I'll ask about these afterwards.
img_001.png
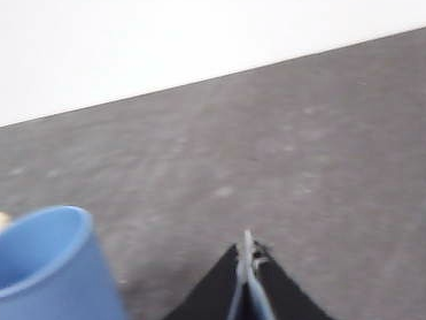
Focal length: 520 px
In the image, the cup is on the left.
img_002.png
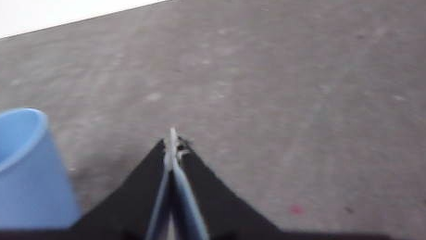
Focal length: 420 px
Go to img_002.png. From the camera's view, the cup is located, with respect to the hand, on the left.
